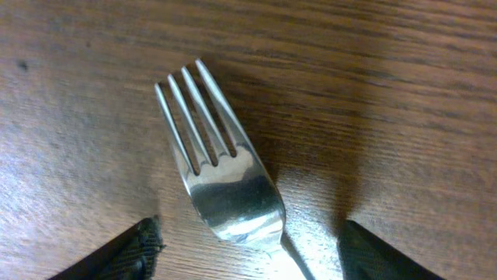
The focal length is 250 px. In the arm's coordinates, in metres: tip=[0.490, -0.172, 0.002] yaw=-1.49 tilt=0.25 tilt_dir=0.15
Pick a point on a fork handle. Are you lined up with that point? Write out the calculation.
Fork handle: pixel (283, 256)
Spot straight below the gripper: (245, 231)
Gap right in the image ≈ 0.016 m
Gap up in the image ≈ -0.015 m
Image right, in the arm's axes = (cos(yaw), sin(yaw)) = (cos(-1.49), sin(-1.49)) = (0.081, -0.997)
Image up, in the arm's axes = (-sin(yaw), cos(yaw)) = (0.997, 0.081)
Move = gap right × image right + gap up × image up = 0.016 × (0.081, -0.997) + (-0.015) × (0.997, 0.081) = (-0.014, -0.017) m
Target = tip + move = (0.490, -0.172) + (-0.014, -0.017) = (0.476, -0.189) m
Length of the move = √((-0.014)² + (-0.017)²) = 0.022 m
Lined up (within 0.02 m)? 0.022 ≥ 0.02, so no
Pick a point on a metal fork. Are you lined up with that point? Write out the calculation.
Metal fork: pixel (231, 190)
Spot straight below the gripper: (245, 231)
Gap right in the image ≈ -0.004 m
Gap up in the image ≈ 0.019 m
Image right, in the arm's axes = (cos(yaw), sin(yaw)) = (cos(-1.49), sin(-1.49)) = (0.081, -0.997)
Image up, in the arm's axes = (-sin(yaw), cos(yaw)) = (0.997, 0.081)
Move = gap right × image right + gap up × image up = -0.004 × (0.081, -0.997) + 0.019 × (0.997, 0.081) = (0.019, 0.006) m
Target = tip + move = (0.490, -0.172) + (0.019, 0.006) = (0.509, -0.166) m
Length of the move = √(0.019² + 0.006²) = 0.01992 m
Lined up (within 0.02 m)? 0.01992 < 0.02, so yes
